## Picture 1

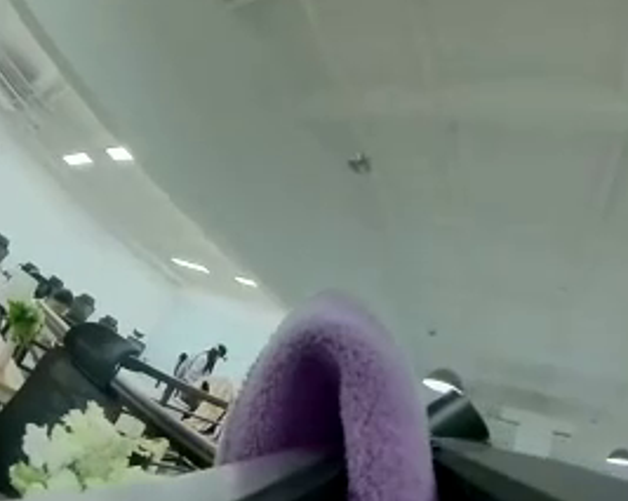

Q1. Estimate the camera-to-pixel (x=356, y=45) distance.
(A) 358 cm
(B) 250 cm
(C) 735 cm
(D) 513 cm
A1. (B)

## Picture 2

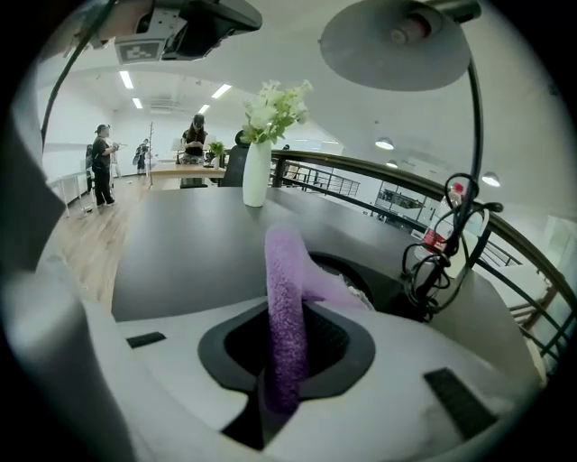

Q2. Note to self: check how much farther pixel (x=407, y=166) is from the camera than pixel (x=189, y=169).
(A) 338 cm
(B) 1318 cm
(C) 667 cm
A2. (A)

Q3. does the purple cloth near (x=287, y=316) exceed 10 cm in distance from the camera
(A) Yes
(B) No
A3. (B)

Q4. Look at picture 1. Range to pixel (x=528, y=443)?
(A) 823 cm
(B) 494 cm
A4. (B)

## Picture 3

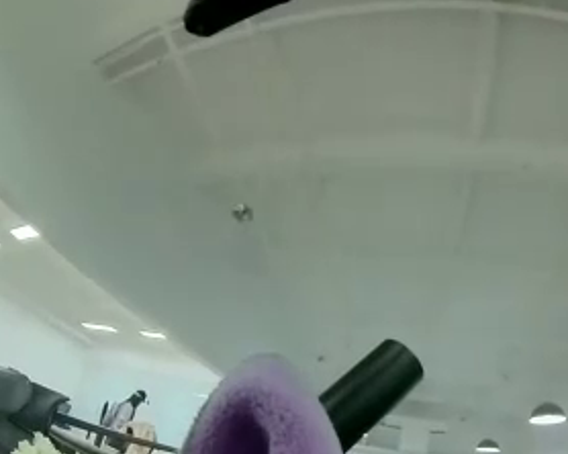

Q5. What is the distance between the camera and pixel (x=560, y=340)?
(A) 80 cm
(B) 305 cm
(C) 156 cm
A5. (B)

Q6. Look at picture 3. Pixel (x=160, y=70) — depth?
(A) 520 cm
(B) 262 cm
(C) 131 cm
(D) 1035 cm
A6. (B)

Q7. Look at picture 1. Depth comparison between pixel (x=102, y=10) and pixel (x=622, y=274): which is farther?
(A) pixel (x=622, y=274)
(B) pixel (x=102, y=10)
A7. (A)

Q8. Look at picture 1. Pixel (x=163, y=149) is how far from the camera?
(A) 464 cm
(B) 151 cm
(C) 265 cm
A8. (C)

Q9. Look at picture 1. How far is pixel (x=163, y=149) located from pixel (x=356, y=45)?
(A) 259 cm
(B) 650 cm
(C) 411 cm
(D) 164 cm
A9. (D)

